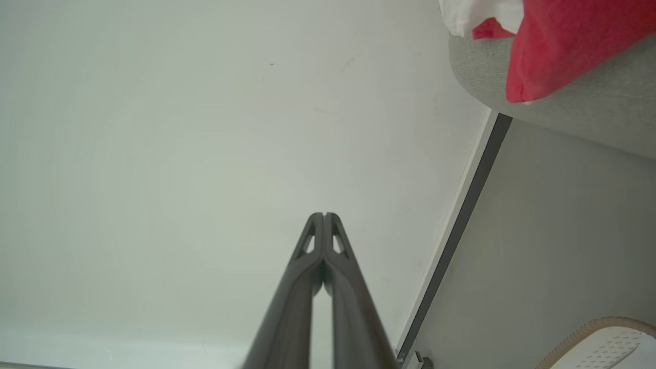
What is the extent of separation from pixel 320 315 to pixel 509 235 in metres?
0.639

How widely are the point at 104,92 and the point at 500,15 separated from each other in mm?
730

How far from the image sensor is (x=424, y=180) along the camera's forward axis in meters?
0.688

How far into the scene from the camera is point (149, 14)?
0.474m

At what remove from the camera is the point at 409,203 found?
72.0cm

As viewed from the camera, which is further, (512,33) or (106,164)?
(106,164)

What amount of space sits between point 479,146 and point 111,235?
105.5cm

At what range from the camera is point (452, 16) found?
8.44 inches

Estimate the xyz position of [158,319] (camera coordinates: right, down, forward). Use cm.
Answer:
(-62.1, 42.1, 89.7)

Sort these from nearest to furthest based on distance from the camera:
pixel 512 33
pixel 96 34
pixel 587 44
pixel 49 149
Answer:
pixel 587 44
pixel 512 33
pixel 96 34
pixel 49 149

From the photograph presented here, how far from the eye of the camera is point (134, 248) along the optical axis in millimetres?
739

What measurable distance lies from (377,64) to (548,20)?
1.531ft

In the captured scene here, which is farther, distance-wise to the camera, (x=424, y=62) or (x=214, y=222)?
(x=214, y=222)

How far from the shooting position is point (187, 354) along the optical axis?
101.0 centimetres

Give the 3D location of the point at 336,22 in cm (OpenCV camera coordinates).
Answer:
(1.7, -37.2, 50.2)

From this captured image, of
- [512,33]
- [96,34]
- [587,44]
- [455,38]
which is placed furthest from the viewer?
[96,34]

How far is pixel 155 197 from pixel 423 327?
101.7 cm

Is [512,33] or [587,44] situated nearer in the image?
[587,44]

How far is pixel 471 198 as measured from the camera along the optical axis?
2.359 ft

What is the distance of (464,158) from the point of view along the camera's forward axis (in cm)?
66.2

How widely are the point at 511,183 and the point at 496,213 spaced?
9.0 centimetres

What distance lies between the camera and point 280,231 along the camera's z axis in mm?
745

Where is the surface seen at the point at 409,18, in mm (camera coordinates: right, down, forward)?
(167, -385, 504)
